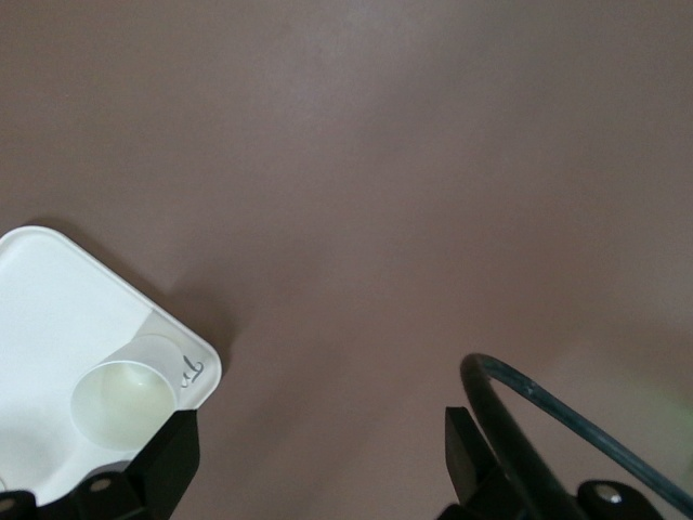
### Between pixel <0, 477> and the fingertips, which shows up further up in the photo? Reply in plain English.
The fingertips are further up in the photo.

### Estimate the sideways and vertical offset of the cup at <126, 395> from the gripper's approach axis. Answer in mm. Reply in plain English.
To line the gripper up with the cup at <126, 395> in its own frame, it should move 185 mm left and 83 mm down.

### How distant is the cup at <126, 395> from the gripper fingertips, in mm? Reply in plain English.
The Euclidean distance from the gripper fingertips to the cup at <126, 395> is 284 mm.

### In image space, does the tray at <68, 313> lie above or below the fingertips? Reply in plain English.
The tray at <68, 313> appears above the fingertips in the image.

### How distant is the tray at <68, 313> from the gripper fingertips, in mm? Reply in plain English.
The Euclidean distance from the gripper fingertips to the tray at <68, 313> is 314 mm.

